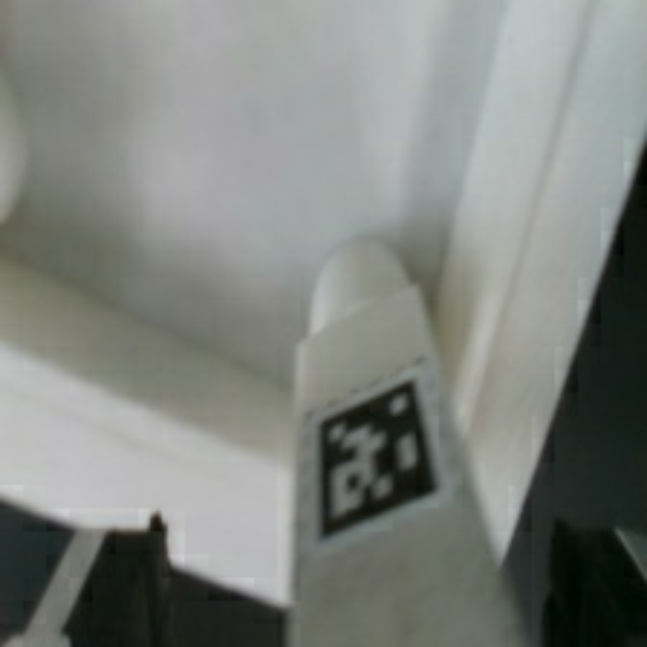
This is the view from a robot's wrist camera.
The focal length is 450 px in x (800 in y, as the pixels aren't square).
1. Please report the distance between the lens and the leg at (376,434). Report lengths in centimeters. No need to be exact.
9
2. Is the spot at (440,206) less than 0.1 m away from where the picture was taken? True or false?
false
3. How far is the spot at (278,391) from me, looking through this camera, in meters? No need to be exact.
0.14
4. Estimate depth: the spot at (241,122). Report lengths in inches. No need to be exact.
5
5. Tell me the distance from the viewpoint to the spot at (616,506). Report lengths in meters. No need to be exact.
0.16
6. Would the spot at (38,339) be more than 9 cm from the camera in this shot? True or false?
true
